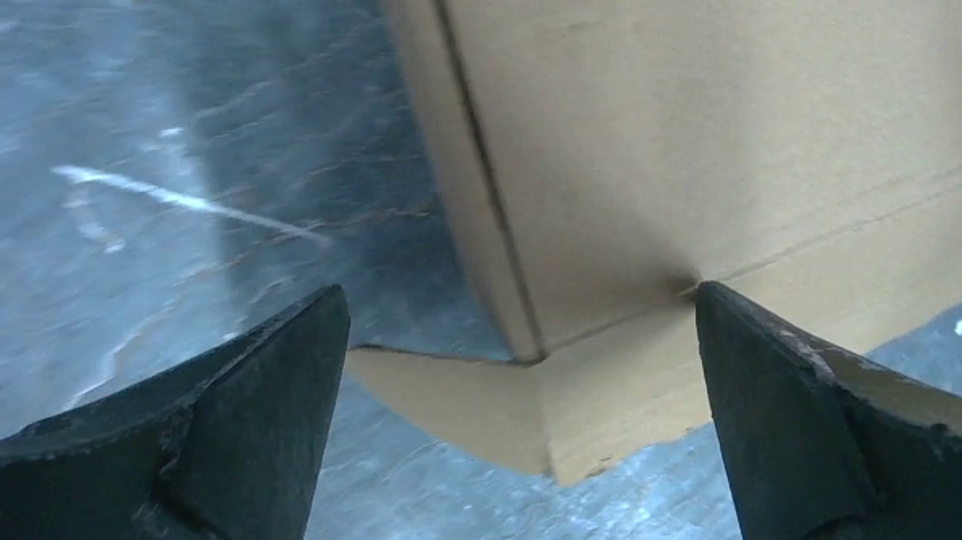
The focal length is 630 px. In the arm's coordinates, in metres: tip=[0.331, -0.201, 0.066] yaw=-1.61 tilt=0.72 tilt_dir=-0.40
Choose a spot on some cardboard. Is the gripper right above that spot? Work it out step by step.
Cardboard: at (704, 55)
Where the gripper would land: (513, 297)
Gap right in the image ≈ 0.040 m
Gap up in the image ≈ 0.056 m
Image right, in the arm's axes = (cos(yaw), sin(yaw)) = (cos(-1.61), sin(-1.61)) = (-0.039, -0.999)
Image up, in the arm's axes = (-sin(yaw), cos(yaw)) = (0.999, -0.039)
Move = gap right × image right + gap up × image up = 0.040 × (-0.039, -0.999) + 0.056 × (0.999, -0.039) = (0.054, -0.042) m
Goal = tip + move = (0.331, -0.201) + (0.054, -0.042) = (0.385, -0.243) m
Length of the move = √(0.054² + (-0.042)²) = 0.068 m
Lined up (within 0.02 m)? 0.068 ≥ 0.02, so no
